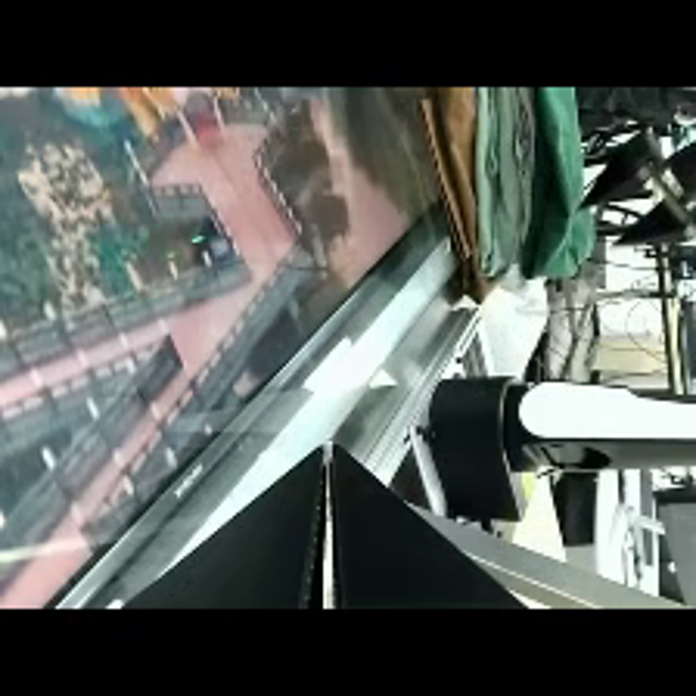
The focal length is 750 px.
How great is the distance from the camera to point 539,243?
2.755ft

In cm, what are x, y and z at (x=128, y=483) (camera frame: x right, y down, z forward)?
(-10.8, 6.8, 41.2)

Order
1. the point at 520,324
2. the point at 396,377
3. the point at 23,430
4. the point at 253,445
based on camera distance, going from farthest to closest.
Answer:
1. the point at 520,324
2. the point at 396,377
3. the point at 253,445
4. the point at 23,430

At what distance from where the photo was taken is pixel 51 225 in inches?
14.46

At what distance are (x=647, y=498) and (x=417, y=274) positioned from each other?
1374mm

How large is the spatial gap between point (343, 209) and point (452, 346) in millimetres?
234

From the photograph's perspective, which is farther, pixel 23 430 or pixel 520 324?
pixel 520 324

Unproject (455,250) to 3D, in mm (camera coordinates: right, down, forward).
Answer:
(147, -123, 840)

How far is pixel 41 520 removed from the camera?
361 mm

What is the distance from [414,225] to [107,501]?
465mm

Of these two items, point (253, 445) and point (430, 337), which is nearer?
point (253, 445)

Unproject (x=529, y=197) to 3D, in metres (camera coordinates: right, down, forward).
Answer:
(0.227, -0.180, 0.824)

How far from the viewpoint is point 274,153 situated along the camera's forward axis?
539mm

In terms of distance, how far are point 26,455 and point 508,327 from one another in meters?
0.762

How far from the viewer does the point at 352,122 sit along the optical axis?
0.643 meters

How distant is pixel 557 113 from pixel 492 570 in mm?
503

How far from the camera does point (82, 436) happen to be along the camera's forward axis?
0.383 meters

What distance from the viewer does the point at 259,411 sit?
518 millimetres

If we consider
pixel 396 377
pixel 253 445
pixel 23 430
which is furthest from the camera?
pixel 396 377

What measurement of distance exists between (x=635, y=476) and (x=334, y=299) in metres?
1.407

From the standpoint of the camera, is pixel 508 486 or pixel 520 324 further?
pixel 520 324

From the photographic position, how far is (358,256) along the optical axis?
0.652 meters

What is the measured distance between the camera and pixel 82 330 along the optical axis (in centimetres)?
38.3
